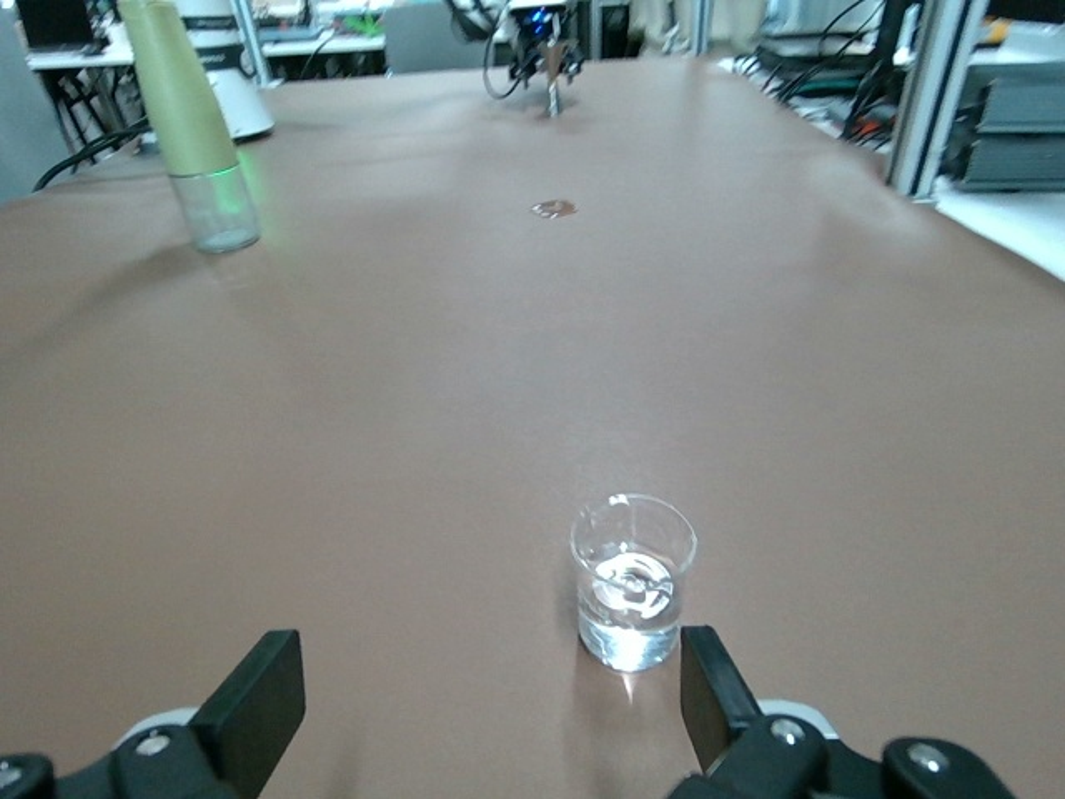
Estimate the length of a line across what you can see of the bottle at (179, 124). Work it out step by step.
True size ~ 6.4 cm
Edges: (157, 132), (220, 110)
Apparent size = sqrt((220 - 157)**2 + (132 - 110)**2) = 67 px
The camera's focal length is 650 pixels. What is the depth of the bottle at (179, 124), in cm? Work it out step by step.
Distance = focal length * true size / apparent size = 650 * 6.4 / 67 = 62.1 cm
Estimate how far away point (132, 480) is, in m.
0.397
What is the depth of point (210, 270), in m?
0.668
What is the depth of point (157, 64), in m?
0.600
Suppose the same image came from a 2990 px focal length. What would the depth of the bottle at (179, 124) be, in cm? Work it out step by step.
Distance = focal length * true size / apparent size = 2990 * 6.4 / 67 = 285.6 cm
